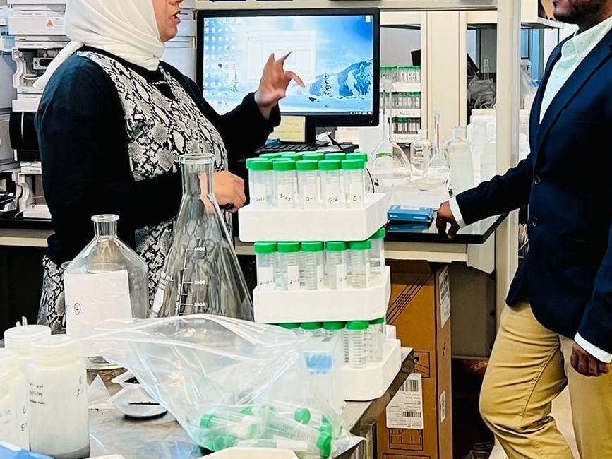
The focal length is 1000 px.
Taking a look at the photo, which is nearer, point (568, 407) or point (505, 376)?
point (505, 376)

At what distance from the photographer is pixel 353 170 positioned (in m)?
1.58

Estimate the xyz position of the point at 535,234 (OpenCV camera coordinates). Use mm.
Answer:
(542, 11, 2339)

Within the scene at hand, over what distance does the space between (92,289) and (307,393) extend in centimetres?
46

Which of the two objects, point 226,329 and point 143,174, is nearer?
point 226,329

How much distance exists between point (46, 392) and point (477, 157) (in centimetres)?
266

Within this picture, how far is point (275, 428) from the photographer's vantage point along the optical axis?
1.38 metres

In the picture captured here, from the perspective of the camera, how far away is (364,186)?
159 cm

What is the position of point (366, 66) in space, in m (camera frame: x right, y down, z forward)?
(0.20, -0.54, 3.32)

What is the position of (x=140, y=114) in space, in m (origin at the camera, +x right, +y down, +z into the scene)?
(-0.35, -0.25, 2.16)

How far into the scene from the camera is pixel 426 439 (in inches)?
109

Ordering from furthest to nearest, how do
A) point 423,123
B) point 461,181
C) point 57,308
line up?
point 423,123, point 461,181, point 57,308

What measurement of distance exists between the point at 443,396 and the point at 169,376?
1.52 metres

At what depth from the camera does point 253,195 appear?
1.61m

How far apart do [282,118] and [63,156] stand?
1.45 m

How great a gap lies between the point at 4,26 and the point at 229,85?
742mm

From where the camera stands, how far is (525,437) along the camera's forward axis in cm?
241

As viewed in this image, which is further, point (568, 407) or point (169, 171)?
point (568, 407)

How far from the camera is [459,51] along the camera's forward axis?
5345 mm

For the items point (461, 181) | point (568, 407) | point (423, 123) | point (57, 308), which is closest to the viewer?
point (57, 308)

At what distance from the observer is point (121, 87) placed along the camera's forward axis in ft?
7.04

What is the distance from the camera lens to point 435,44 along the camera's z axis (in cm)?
535

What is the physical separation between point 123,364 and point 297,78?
135 centimetres
